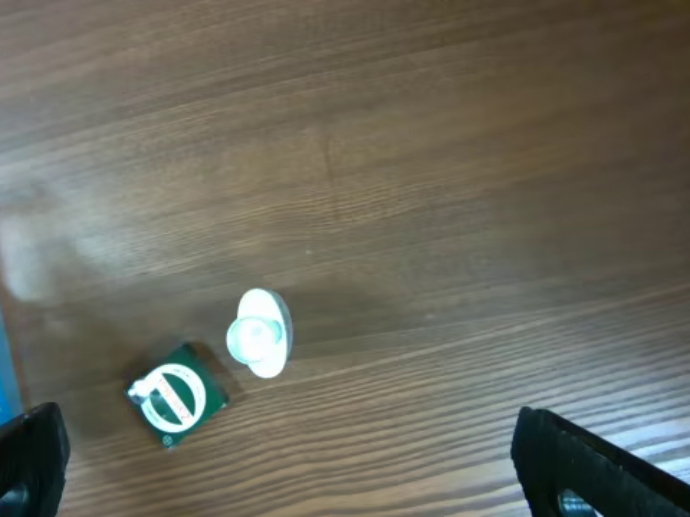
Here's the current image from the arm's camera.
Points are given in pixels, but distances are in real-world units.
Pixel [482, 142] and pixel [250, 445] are 13.3 inches apart.
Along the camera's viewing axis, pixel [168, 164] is 16.4 inches out.
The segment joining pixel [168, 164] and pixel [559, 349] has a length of 15.1 inches.
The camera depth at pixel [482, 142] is 16.9 inches.
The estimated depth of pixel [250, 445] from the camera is 15.8 inches.
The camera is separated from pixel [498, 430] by 16.2 inches.
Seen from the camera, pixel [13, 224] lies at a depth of 15.9 inches.
